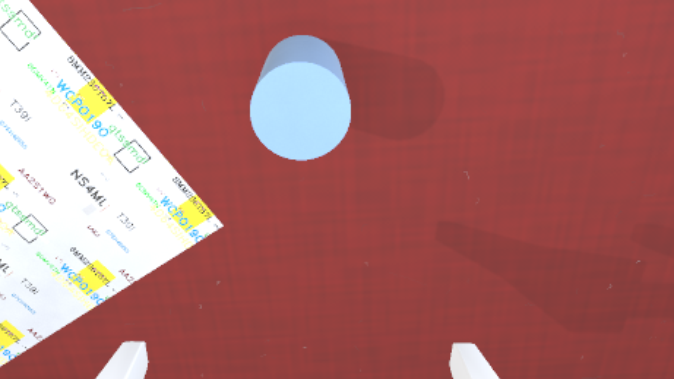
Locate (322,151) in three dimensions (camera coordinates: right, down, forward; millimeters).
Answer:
(-6, -16, 216)

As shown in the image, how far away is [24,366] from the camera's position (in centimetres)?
34.8

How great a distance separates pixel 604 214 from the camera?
0.318 meters

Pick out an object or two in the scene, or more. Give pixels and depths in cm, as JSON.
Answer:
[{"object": "cylinder", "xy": [300, 100], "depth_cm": 20.6}]

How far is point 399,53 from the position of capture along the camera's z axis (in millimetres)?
270

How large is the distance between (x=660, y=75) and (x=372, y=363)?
0.249m

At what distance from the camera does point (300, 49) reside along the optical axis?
226 mm

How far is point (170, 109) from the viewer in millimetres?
276

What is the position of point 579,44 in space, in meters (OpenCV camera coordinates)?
(0.127, -0.076, 0.273)

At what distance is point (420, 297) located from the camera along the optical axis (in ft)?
1.111

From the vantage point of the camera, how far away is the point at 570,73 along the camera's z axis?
28.0cm

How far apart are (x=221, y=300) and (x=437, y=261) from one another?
0.468 ft

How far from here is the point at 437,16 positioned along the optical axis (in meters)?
0.263

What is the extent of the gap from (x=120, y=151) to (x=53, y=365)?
17.6 cm
